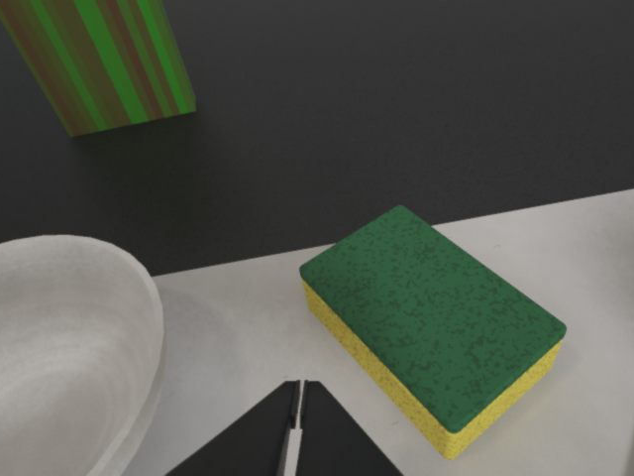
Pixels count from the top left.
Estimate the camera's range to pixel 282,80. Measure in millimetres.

It's roughly 2037 millimetres from the lens.

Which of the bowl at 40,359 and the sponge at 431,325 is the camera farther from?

The bowl is further.

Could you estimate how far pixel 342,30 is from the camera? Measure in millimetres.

Looks like 2305 millimetres.

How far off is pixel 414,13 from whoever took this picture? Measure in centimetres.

That's 233.8 centimetres.

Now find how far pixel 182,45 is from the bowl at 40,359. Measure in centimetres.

approx 244.2 centimetres

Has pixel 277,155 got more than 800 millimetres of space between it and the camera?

yes

